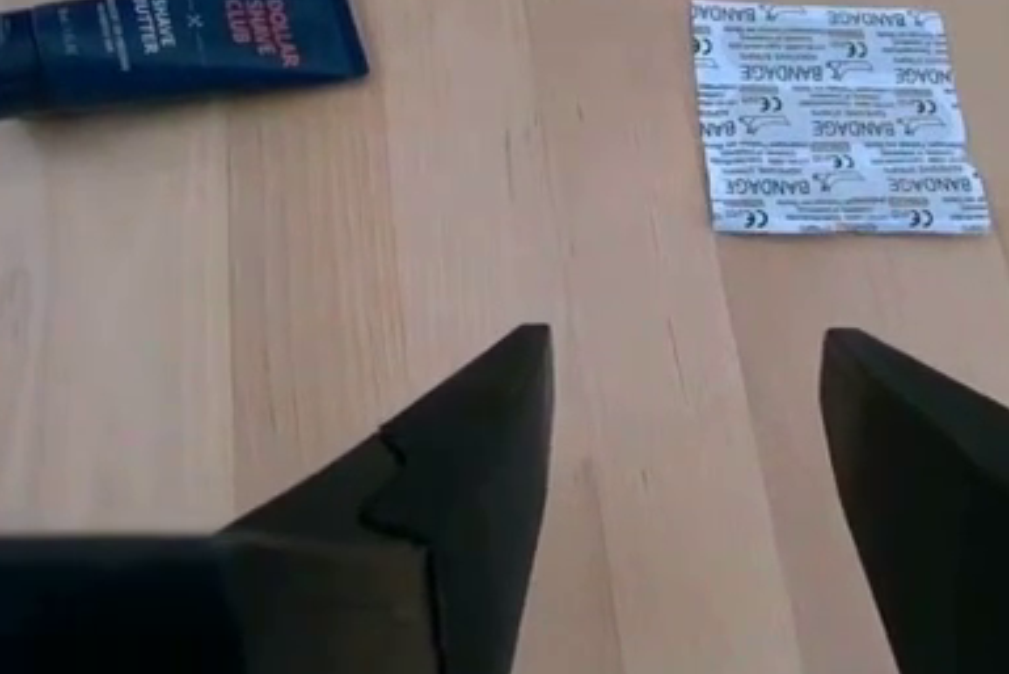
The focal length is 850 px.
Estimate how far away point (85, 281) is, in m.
0.23
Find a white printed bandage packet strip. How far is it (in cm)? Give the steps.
Position in the image: (826, 95)
Opposite edges: (701, 116), (960, 116)
Span in pixels = 960 - 701 = 259 px
True span ≈ 8.9 cm
Distance from the camera = focal length · true span / span in pixels = 850 · 8.9 / 259 = 29.2 cm
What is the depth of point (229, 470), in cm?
22.2
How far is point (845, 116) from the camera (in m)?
0.28
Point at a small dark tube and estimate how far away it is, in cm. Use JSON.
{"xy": [245, 30], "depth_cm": 25.1}
